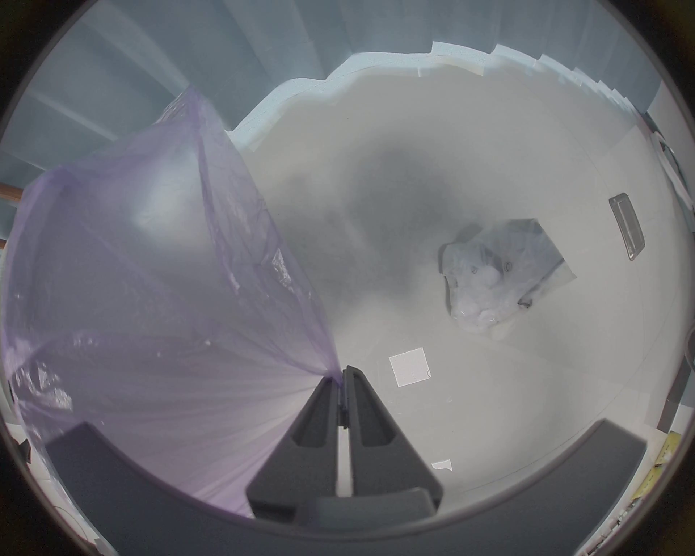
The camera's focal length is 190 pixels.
camera to the spot at pixel [335, 273] distance pls
22.9 centimeters
Let me check the distance from the spot at pixel [482, 346] to the spot at pixel [494, 296].
7.5 centimeters
Which of the spot at pixel [202, 218] or the spot at pixel [482, 346] is the shorter distance from the camera?
The spot at pixel [482, 346]
Is the spot at pixel [456, 348] or is the spot at pixel [494, 296] the farther one from the camera?
The spot at pixel [456, 348]
What is the distance between the camera and the spot at pixel [468, 210]?
19.7 centimeters
Please estimate how far the spot at pixel [335, 273] lies from the spot at pixel [468, 210].
18.2 centimeters
